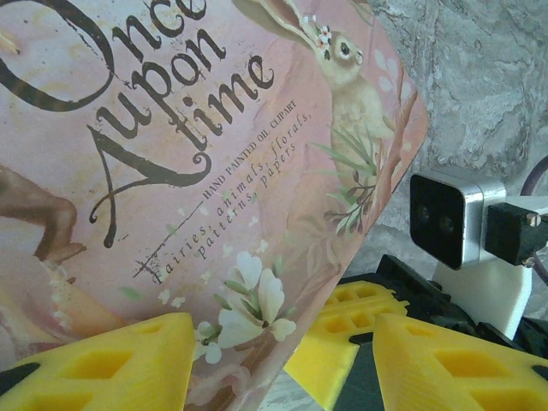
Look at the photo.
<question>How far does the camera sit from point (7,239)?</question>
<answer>7.2cm.</answer>
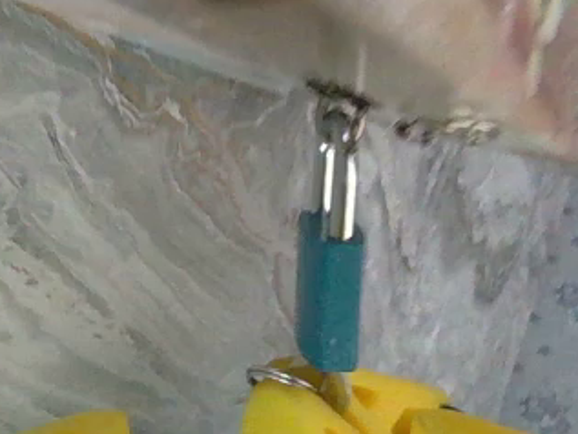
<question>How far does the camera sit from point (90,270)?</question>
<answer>16.3cm.</answer>
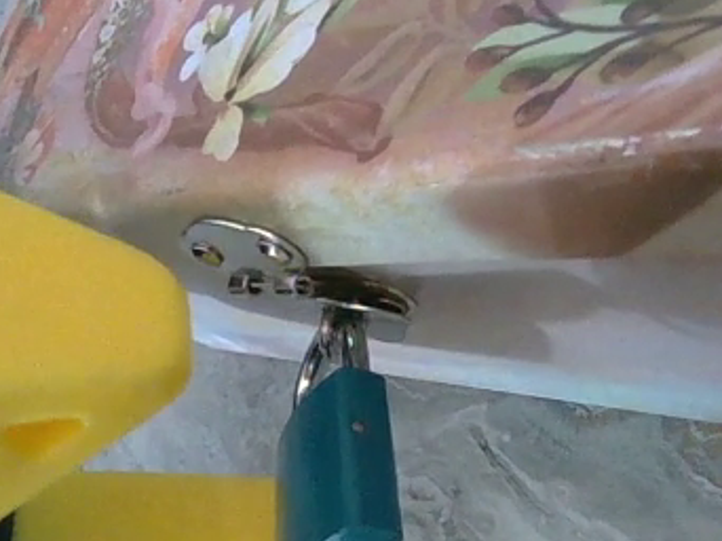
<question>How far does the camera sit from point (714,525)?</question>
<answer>12.9cm.</answer>
